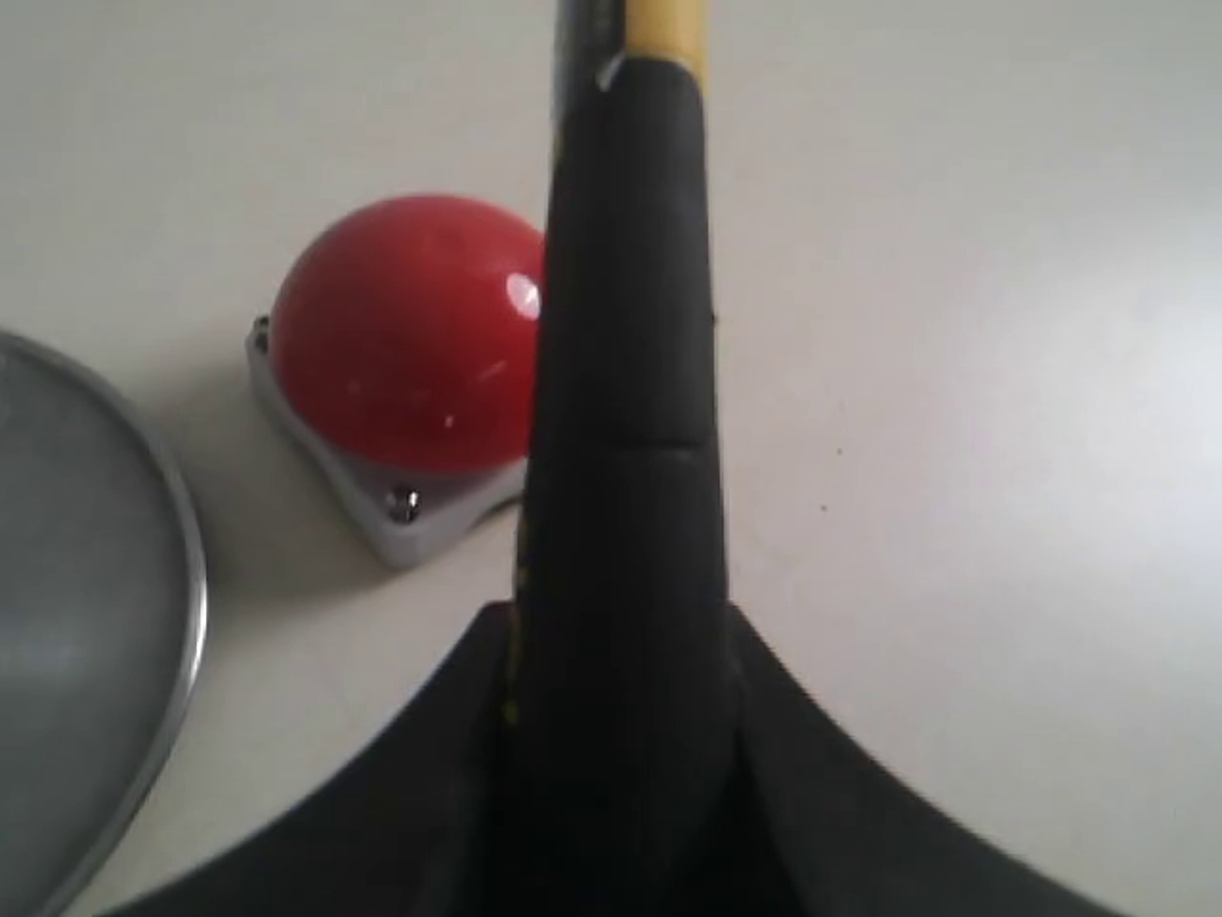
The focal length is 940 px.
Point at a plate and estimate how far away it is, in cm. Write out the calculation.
Location: (184, 575)
Edges: (103, 383), (103, 864)
Apparent size = 864 - 383 = 481 px
True size ≈ 12.8 cm
Depth = focal length · true size / apparent size = 940 · 12.8 / 481 = 25.0 cm
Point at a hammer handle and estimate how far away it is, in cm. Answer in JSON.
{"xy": [621, 383], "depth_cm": 8.6}
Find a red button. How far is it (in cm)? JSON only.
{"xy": [405, 325], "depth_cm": 22.1}
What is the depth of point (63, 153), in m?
0.343
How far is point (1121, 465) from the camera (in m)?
0.323
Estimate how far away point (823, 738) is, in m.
0.079
